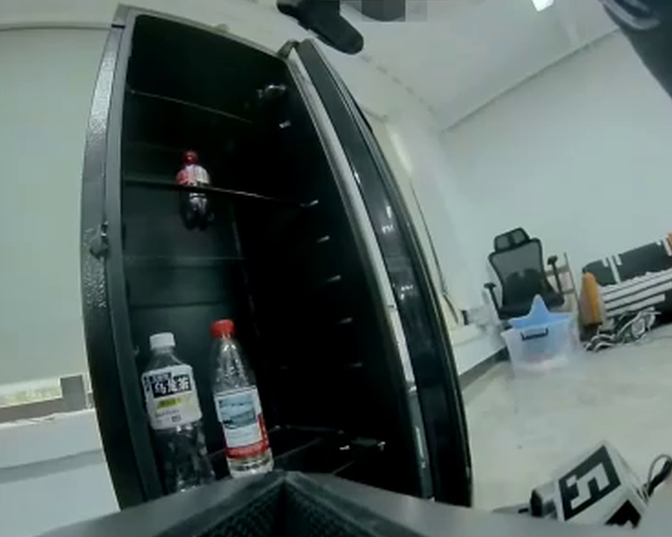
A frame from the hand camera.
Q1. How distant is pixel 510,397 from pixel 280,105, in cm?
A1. 142.4 cm

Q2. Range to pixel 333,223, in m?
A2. 0.458 m

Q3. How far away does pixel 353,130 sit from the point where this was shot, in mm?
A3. 474 mm

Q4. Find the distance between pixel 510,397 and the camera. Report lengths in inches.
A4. 44.8 in

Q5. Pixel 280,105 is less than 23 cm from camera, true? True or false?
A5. False

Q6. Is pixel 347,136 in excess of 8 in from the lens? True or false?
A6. True

